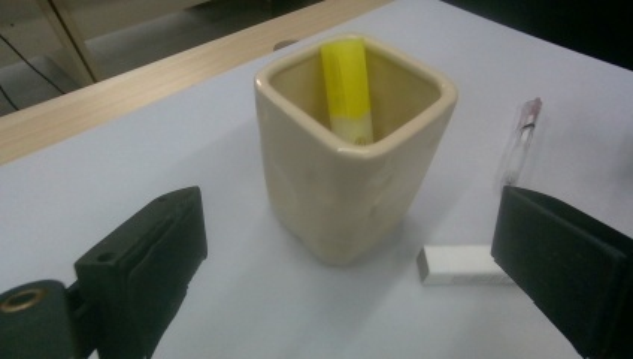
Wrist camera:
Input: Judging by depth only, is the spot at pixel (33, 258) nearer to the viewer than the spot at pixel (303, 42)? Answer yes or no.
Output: yes
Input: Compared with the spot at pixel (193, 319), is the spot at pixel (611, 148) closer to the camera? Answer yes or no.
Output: no
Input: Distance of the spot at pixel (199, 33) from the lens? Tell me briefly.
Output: Depth: 1.779 meters.
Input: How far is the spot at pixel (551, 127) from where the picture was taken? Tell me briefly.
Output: About 0.314 meters.
